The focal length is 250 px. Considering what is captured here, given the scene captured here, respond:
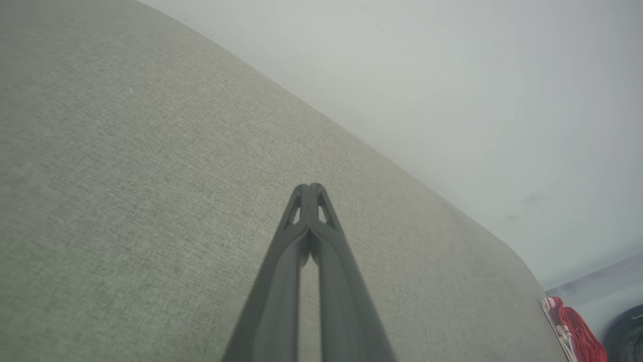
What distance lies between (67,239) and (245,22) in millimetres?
602

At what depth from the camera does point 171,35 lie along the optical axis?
0.355 metres

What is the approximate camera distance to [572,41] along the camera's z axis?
0.507m

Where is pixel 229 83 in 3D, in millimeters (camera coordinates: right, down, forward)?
(-130, -128, 347)

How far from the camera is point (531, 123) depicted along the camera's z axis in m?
0.623

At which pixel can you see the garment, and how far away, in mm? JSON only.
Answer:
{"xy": [572, 332], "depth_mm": 421}

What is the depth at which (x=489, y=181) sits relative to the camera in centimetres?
74.2

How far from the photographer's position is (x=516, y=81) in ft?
1.880

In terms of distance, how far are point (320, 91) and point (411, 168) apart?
35.8 cm

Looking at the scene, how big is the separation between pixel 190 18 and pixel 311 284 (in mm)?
689

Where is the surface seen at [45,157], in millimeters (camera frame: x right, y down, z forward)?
(-190, -12, 160)

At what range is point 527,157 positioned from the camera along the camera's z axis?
26.69 inches

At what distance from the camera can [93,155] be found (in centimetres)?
17.8

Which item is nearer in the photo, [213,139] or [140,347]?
[140,347]

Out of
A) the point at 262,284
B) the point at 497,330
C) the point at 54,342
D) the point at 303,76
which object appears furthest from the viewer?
the point at 303,76

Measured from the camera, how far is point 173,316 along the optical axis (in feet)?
0.492

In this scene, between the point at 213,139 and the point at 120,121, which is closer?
the point at 120,121

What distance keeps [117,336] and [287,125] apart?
0.282 meters
